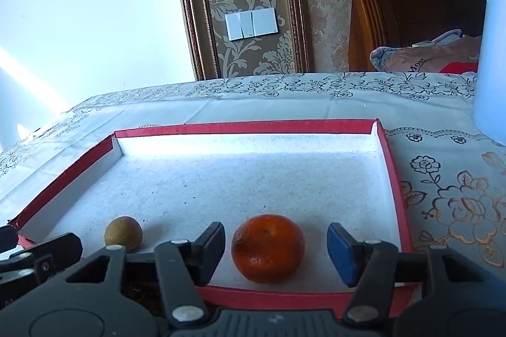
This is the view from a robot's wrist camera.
The breadth of the orange is about 4.2 centimetres.
Of the orange and the brownish fruit near (123, 231), the lower depth value goes to the orange.
